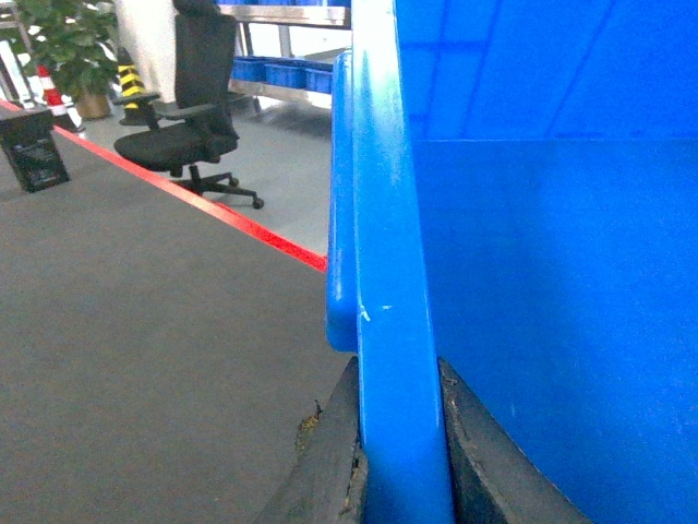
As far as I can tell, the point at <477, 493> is 7 cm from the camera.
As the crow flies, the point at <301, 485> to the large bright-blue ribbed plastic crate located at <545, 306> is 23 cm.
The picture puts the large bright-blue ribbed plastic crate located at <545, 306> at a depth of 26 cm.
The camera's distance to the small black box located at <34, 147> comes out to 85 cm.
